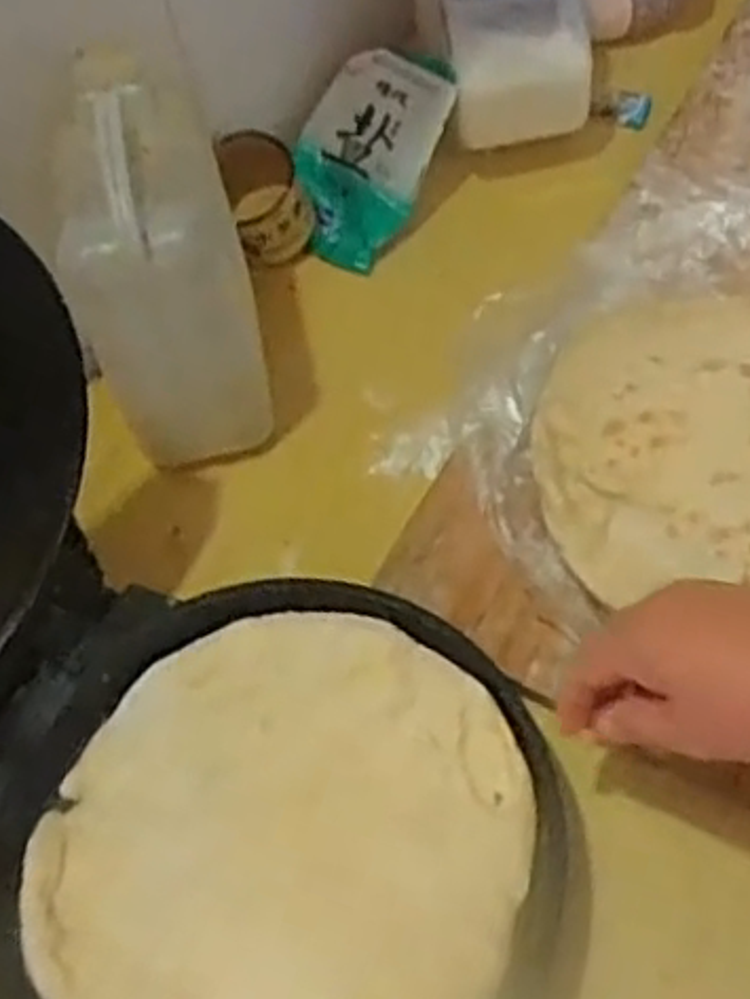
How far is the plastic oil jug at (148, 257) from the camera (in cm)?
71.6
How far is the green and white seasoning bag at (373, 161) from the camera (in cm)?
90.2
